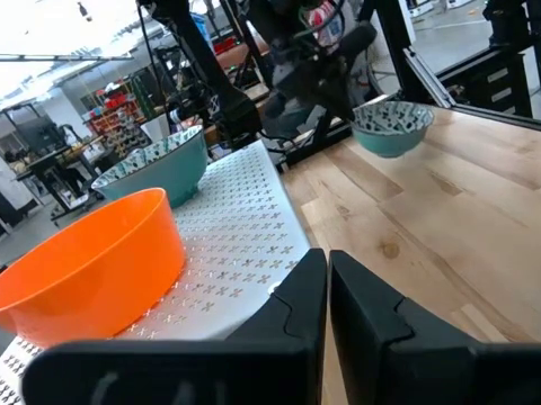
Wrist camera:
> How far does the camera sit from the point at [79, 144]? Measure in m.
4.652 m
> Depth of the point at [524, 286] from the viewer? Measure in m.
0.263 m
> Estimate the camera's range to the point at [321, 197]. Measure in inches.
22.3 in
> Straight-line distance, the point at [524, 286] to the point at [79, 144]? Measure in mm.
5122 mm
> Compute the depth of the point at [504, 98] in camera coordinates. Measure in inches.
29.8 in
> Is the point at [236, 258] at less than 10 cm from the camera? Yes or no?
no
